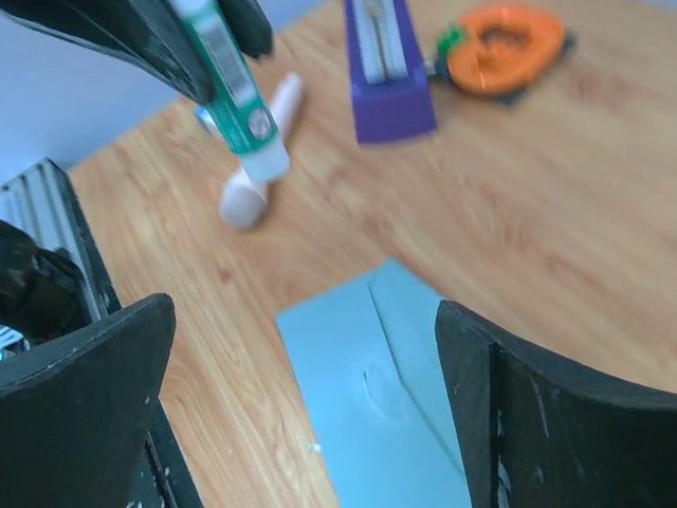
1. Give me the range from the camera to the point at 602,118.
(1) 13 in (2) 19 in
2
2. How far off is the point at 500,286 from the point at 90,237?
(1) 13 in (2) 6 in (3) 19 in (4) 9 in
3
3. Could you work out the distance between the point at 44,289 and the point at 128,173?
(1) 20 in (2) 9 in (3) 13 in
2
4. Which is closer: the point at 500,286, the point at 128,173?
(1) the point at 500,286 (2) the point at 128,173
1
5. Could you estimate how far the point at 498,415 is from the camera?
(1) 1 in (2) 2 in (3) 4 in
3
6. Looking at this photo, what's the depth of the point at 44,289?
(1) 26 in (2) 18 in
2
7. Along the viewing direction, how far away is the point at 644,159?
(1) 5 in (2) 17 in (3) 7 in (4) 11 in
2
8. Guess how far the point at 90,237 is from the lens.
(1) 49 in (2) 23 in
2
